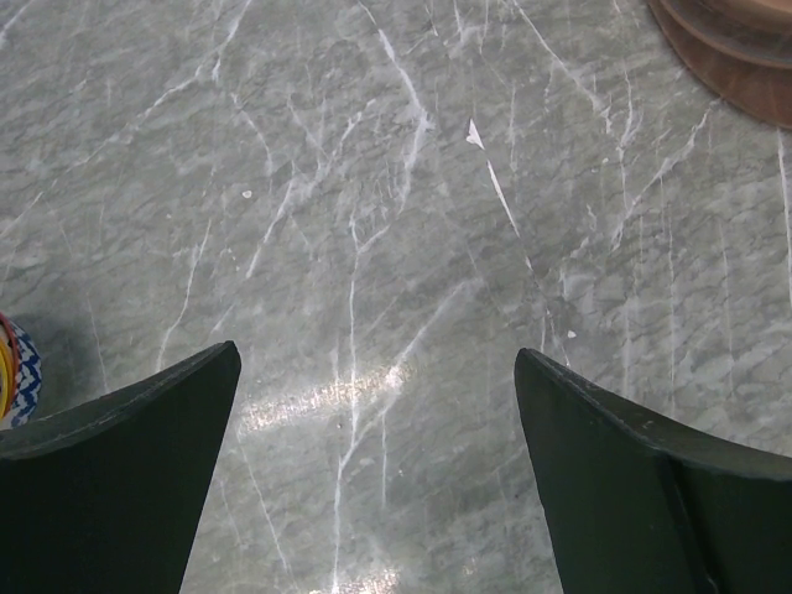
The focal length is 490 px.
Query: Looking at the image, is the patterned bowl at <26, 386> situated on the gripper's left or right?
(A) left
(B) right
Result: A
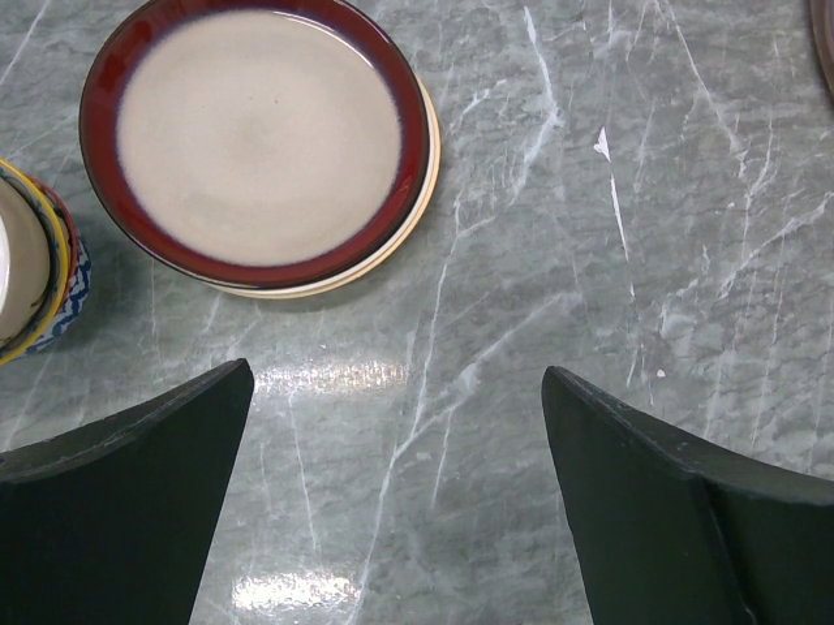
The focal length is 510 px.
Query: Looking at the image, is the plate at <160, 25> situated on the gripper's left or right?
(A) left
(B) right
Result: A
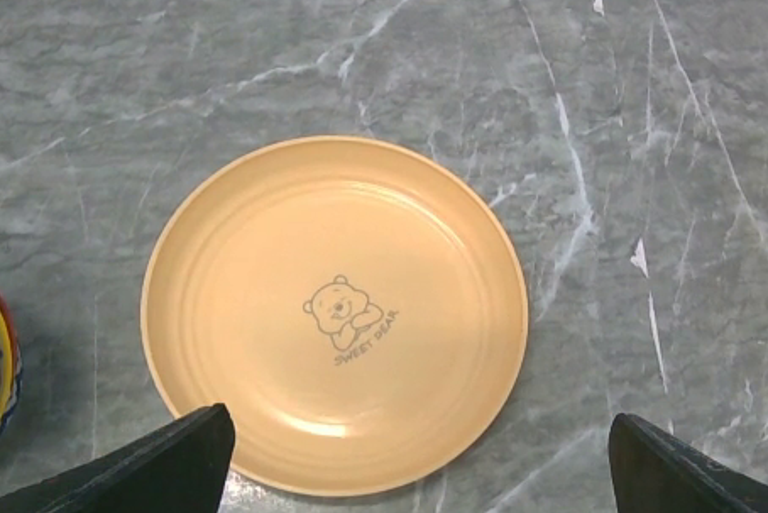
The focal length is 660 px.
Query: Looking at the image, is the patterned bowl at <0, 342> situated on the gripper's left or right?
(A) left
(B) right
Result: A
